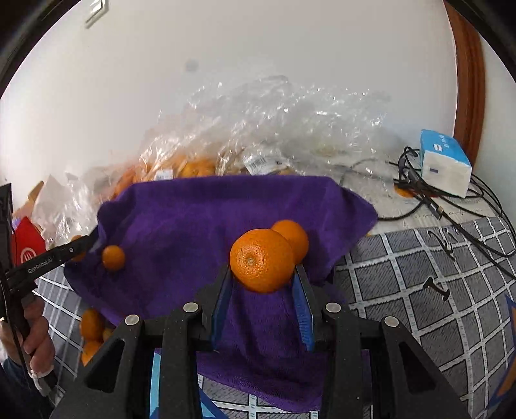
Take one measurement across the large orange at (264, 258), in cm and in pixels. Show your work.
Physical size ≈ 3.3 cm
Endpoints: (239, 280), (286, 241)
Size in pixels = √((286 - 239)² + (280 - 241)²) = 61 px
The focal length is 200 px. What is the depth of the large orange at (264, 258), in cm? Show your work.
Depth = focal length · physical size / size in pixels = 200 · 3.3 / 61 = 10.8 cm
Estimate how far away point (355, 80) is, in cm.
26.9
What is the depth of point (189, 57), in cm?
26.3
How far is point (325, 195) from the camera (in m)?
0.199
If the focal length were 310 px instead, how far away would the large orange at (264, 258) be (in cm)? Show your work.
Depth = focal length · physical size / size in pixels = 310 · 3.3 / 61 = 16.8 cm
